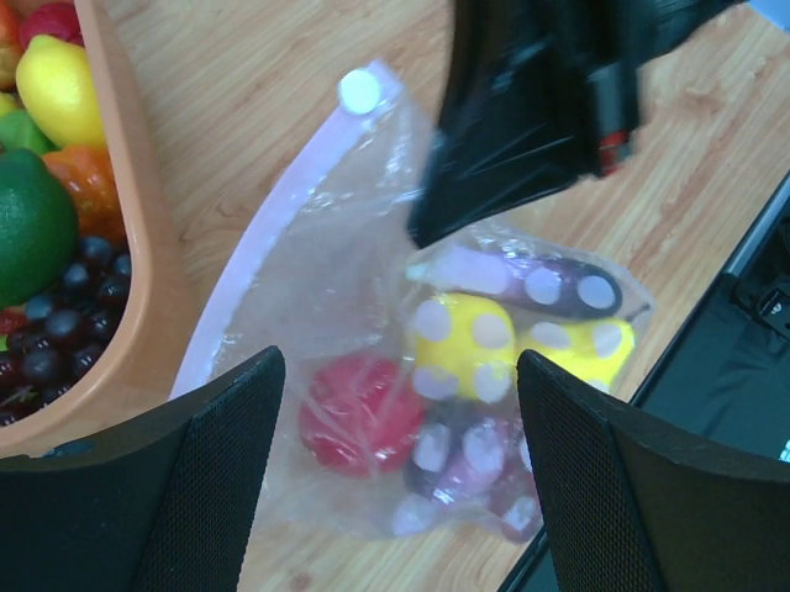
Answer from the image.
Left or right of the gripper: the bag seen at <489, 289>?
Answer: right
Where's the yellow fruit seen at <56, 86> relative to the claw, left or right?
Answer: left
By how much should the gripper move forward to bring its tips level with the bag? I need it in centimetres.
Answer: 12.2 cm
